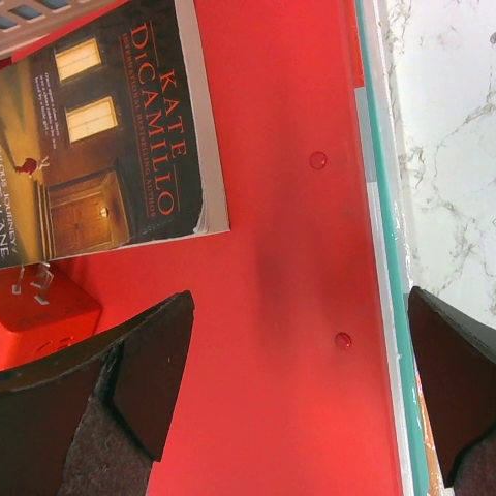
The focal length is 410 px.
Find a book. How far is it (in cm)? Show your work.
Position in the image: (94, 155)
Edges: (64, 36), (99, 250)
Span in pixels = sqrt((99 - 64)^2 + (250 - 36)^2) = 217 px
True span ≈ 12.6 cm
Distance = focal length * true span / span in pixels = 410 * 12.6 / 217 = 23.8 cm
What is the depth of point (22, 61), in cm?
25.1
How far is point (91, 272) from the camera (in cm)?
27.0
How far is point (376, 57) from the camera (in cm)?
18.4
